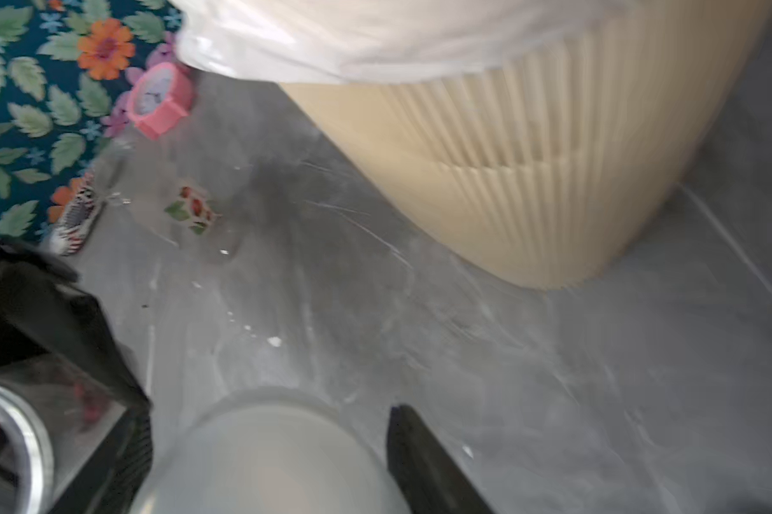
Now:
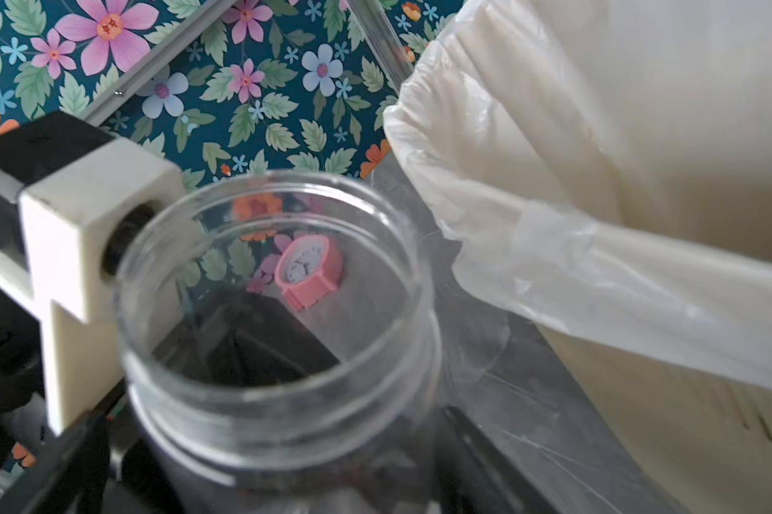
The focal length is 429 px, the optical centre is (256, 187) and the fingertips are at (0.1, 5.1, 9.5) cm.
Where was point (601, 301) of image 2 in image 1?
[242, 43]
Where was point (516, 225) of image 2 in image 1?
out of view
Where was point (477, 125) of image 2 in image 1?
out of view
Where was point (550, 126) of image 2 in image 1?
out of view
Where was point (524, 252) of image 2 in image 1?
[192, 10]
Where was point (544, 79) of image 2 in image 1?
out of view
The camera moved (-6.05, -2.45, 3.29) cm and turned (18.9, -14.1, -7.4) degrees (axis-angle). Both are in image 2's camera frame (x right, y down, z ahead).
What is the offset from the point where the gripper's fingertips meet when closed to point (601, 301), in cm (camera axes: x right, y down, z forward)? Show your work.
Match in image 1: (242, 43)
Lens distortion: small
With the camera's turn undone = (242, 43) rotated by (-18.9, 14.1, 7.4) degrees = (357, 194)
Parallax in x = 357 - 601 = -244 px
Pixels from centre = 357 - 256 = 101 px
Depth = (focal length × move right - pixels from centre × move ahead) / parallax = (429 × (-6.05) - 101 × 3.29) / (-244) = (-2595.45 - 332.29) / (-244) = -2927.74 / (-244) = 12.0 cm
Right of the camera ≈ 9.6 cm
Down from the camera ≈ 3.0 cm
From the fingertips = (right, down, depth) - fingertips = (9.6, 3.0, 12.0) - (0.1, 5.1, 9.5) = (9.5, -2.1, 2.5) cm
Would the fingertips close on that exact spot? no
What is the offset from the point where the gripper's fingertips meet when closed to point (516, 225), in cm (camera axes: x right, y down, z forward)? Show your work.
Match in image 1: out of view, so can't triangulate
Depth ≈ 13.4 cm
Right of the camera = (x - centre x) × depth / focal length = (516 - 256) × 13.4 / 429 = 8.1 cm
Down from the camera = (y - centre y) × depth / focal length = (225 - 187) × 13.4 / 429 = 1.2 cm
From the fingertips = (right, down, depth) - fingertips = (8.1, 1.2, 13.4) - (0.1, 5.1, 9.5) = (8.0, -3.9, 3.9) cm
Would the fingertips close on that exact spot? no
